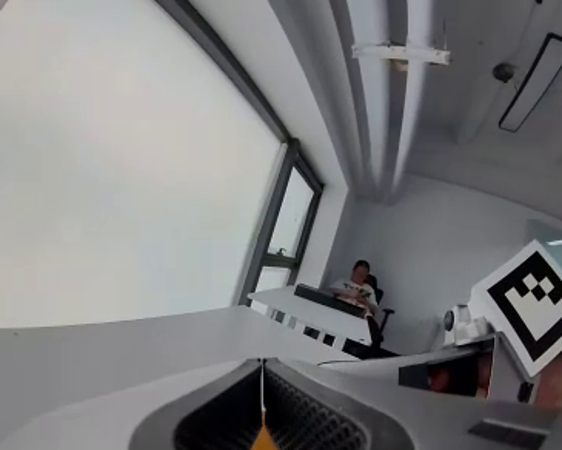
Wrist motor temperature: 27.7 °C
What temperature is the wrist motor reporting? The wrist motor is reporting 27.7 °C.
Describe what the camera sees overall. The view is a tilted, wide-angle look at a white room with a large bright window on the left and pipes along the ceiling. A person sits on a chair by a white desk in the background, and a black-and-white square marker is on the right. Dark gripper parts show at the bottom edge.
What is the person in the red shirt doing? The shirt is white, not red; they're sitting.
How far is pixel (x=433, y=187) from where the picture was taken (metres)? Approximately 2.79 meters.
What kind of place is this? An indoor room, like an office or lab.
